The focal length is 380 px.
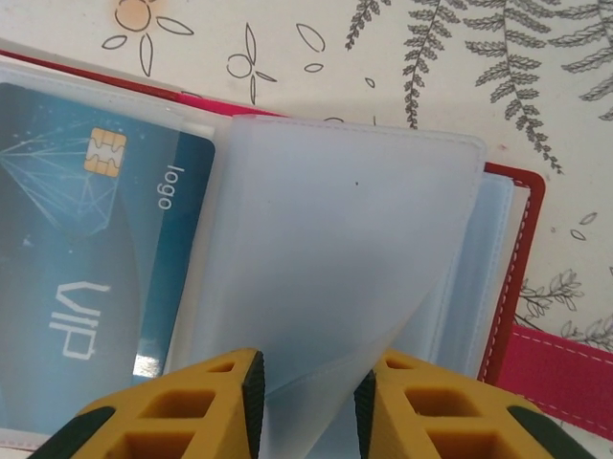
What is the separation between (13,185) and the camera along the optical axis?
0.095m

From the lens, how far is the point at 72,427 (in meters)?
0.058

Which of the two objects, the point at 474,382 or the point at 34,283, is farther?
the point at 34,283

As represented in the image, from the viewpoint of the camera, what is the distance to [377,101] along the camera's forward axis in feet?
0.340

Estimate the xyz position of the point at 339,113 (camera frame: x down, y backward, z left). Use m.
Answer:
(-0.032, -0.104, -0.009)

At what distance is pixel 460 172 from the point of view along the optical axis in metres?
0.090

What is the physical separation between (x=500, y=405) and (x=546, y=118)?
82 millimetres

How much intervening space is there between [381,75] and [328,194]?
0.131 ft

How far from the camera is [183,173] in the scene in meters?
0.096

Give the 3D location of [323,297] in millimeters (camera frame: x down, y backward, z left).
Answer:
(17, -91, -4)

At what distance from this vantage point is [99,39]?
0.101m

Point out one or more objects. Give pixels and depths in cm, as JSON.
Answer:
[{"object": "open red wallet", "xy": [517, 258], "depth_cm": 10.7}]

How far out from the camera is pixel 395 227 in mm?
90

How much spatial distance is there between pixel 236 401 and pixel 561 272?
9.7 cm

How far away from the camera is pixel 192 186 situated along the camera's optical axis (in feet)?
0.317

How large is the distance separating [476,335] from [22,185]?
126 mm
